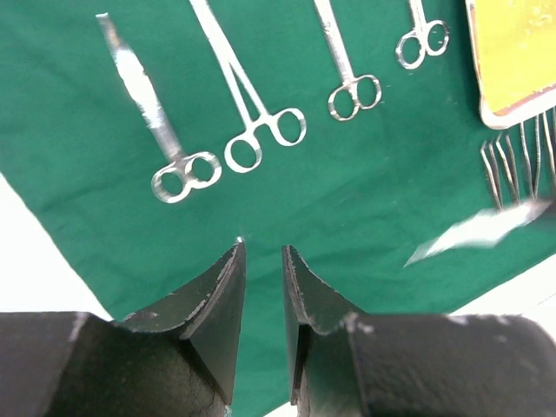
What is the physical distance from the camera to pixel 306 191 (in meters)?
0.31

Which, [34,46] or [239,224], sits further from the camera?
[239,224]

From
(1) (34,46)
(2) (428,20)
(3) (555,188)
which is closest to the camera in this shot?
(1) (34,46)

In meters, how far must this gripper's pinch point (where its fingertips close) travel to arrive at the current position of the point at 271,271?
0.18

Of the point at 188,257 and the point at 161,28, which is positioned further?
the point at 188,257

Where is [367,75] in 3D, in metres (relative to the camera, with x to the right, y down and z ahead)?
(0.077, -0.117, 0.289)

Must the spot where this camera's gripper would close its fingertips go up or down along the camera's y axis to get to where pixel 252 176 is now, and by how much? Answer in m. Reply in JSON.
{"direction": "up", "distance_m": 0.047}

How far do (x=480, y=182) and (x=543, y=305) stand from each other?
0.26 meters

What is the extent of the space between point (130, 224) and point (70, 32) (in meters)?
0.14

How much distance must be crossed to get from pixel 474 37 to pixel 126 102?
29.3 centimetres

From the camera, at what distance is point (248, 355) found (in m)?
0.35

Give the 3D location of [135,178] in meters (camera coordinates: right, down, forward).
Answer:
(-0.109, -0.026, 0.264)

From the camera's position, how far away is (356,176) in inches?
12.53

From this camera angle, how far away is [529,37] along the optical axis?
0.32m

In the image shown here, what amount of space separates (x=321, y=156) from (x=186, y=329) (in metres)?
0.26

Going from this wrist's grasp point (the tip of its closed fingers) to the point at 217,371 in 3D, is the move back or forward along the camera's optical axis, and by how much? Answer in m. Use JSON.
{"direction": "back", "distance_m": 0.069}

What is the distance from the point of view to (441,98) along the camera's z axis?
317mm

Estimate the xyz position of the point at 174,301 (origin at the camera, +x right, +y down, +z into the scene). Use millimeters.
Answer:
(-25, 22, 84)

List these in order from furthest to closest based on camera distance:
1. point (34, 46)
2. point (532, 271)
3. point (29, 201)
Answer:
1. point (532, 271)
2. point (29, 201)
3. point (34, 46)

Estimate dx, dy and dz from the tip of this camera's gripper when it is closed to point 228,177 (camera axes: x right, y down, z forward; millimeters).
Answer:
(-35, -46, 135)

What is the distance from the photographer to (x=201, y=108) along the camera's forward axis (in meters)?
0.26

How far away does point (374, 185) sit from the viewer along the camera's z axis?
32.7 cm

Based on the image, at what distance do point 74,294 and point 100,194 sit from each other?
8.9 cm

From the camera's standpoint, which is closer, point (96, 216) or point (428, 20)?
point (96, 216)

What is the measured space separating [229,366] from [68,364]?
0.08 m

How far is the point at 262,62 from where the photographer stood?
0.26 m

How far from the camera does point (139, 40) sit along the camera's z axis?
0.768 ft
